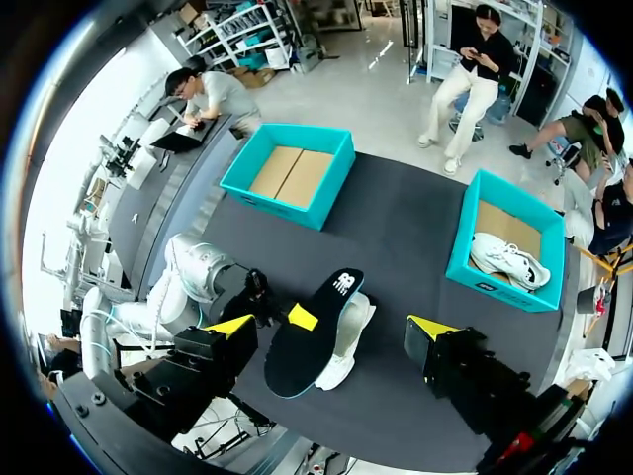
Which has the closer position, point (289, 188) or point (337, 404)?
point (337, 404)

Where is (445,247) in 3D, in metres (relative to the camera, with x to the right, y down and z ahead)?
(0.332, 0.013, 0.545)

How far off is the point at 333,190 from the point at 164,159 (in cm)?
145.4

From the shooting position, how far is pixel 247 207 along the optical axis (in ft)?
2.426

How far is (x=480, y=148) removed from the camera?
1.428 meters

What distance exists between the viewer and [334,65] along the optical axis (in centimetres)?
227.9

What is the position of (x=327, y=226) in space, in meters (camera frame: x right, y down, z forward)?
(-0.013, -0.054, 0.643)

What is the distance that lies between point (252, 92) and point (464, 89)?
9.727ft

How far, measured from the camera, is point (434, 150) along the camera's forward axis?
152.3 cm

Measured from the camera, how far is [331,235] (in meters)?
0.632

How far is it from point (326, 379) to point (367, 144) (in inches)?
69.00

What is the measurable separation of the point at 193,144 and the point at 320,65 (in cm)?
264.0

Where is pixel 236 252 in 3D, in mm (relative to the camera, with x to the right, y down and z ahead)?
(-342, 33, 691)

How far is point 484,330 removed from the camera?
0.448m

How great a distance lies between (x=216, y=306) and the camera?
26.4 cm

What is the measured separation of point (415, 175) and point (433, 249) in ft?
0.847

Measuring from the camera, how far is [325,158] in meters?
0.722

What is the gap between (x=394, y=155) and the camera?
1583 millimetres

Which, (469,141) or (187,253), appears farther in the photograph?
(469,141)

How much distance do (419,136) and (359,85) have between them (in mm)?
1130

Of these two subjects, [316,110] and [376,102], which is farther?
[316,110]

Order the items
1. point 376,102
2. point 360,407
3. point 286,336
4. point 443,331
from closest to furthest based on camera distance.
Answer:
point 443,331
point 286,336
point 360,407
point 376,102

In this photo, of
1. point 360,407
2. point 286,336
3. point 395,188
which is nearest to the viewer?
point 286,336
